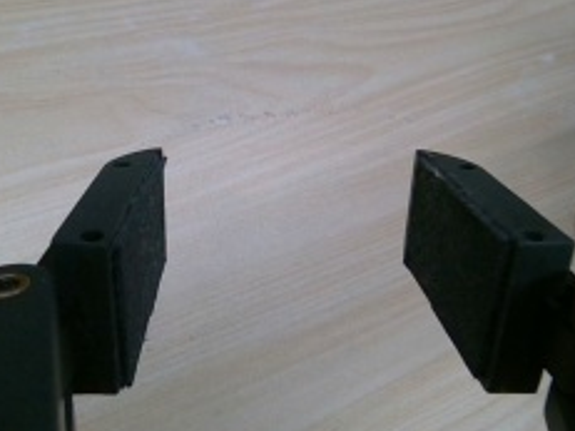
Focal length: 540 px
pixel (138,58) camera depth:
24 cm.
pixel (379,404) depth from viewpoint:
19 cm.
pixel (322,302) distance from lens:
20 cm.
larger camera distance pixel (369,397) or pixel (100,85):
Pixel (100,85).
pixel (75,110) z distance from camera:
21 cm.
